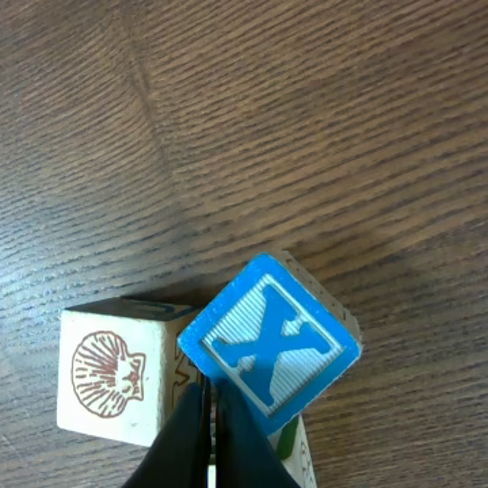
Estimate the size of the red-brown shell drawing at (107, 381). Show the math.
Actual size ≈ 2.1 cm
Edge pixels: (105, 418), (111, 333)
Size in the image = √((111 − 105)² + (418 − 333)²) = 85 px
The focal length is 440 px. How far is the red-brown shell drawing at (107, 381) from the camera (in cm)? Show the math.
Distance = focal length × actual size / size in the image = 440 × 2.1 / 85 = 10.9 cm
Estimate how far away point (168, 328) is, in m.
0.103
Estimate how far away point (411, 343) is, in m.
0.114
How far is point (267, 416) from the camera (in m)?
0.094
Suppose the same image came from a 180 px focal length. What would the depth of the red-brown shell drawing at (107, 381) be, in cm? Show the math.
Distance = focal length × actual size / size in the image = 180 × 2.1 / 85 = 4.4 cm
